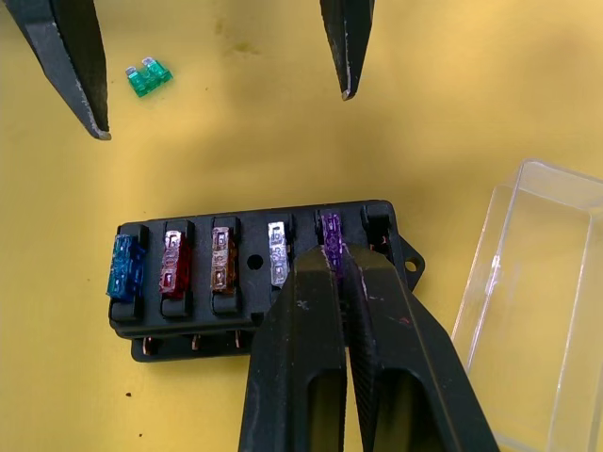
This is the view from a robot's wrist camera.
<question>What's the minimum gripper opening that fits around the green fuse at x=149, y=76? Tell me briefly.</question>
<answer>0.7 in, roughly.</answer>
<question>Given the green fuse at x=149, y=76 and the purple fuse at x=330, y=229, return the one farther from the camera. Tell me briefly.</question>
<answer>The green fuse, I'd say.</answer>
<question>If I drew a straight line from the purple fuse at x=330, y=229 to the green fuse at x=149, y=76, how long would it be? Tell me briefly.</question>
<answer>Straight line: 4.6 in.</answer>
